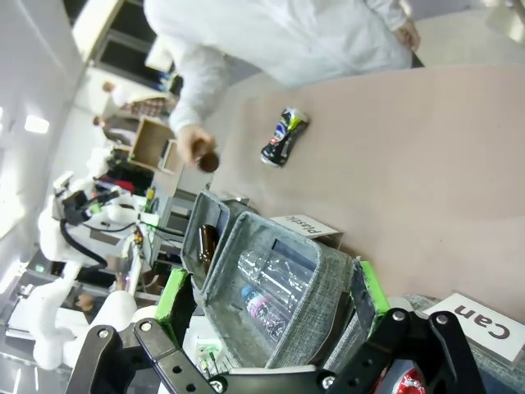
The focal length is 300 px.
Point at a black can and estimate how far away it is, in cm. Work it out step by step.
Pixel: (283, 136)
Opposite edges: (269, 164), (299, 111)
Apparent size = √((299 - 269)² + (164 - 111)²) = 61 px
Actual size ≈ 13.9 cm
Depth = focal length · actual size / apparent size = 300 · 13.9 / 61 = 68.4 cm
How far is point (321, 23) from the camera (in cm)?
52.2
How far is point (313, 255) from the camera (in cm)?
49.5
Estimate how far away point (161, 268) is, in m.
2.453
